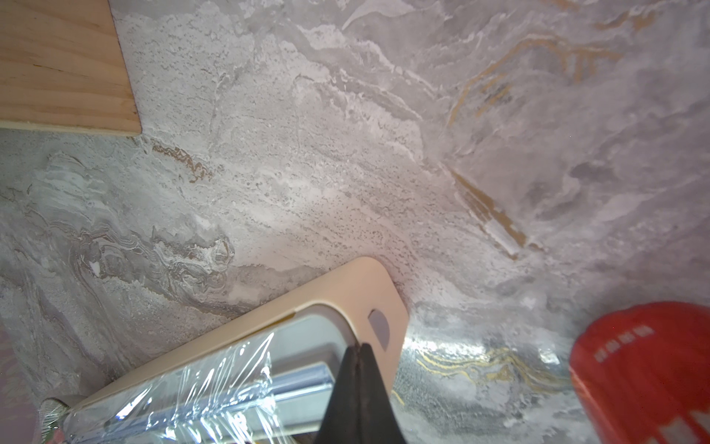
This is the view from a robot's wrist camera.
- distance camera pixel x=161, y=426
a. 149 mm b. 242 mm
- a
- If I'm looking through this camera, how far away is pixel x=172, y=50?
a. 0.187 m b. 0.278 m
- a
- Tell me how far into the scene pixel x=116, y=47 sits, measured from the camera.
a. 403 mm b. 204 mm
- b
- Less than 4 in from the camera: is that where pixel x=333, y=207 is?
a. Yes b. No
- b
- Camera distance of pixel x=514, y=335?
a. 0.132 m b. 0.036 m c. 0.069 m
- a
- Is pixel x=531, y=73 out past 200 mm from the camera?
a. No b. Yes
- a
